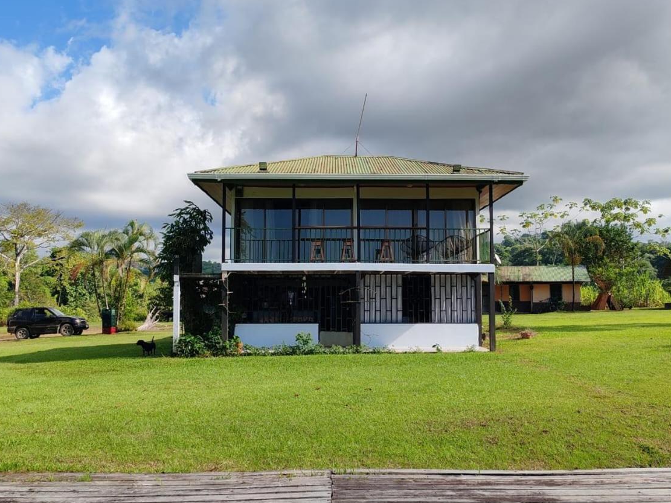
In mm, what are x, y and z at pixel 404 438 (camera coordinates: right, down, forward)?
(826, 2235, 6430)

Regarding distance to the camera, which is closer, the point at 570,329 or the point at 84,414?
the point at 84,414

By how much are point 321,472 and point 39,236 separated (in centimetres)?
3842

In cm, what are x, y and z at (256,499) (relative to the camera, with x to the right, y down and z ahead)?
(-67, 211, 464)

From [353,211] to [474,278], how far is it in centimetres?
435

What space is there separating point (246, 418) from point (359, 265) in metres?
8.23

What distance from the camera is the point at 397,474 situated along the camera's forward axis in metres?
5.19

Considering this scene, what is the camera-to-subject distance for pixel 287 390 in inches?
373

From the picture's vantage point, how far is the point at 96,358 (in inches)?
585

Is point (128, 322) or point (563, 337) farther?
point (128, 322)

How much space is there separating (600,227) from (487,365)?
107 ft

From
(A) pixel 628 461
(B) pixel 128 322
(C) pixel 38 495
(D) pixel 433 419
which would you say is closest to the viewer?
(C) pixel 38 495

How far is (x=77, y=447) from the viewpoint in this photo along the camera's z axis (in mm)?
6278

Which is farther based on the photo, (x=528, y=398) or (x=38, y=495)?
(x=528, y=398)

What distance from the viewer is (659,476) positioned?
5112mm

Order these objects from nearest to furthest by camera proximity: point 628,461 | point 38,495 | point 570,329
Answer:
point 38,495
point 628,461
point 570,329

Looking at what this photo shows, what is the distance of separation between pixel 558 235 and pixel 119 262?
3158cm

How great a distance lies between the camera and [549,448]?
6.07 metres

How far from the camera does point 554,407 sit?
25.6 ft

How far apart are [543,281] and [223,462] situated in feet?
124

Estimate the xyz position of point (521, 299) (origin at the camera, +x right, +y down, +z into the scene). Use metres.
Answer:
(14.42, 3.69, 41.17)

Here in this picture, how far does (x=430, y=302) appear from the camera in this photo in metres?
17.0

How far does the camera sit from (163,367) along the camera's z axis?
12869 millimetres
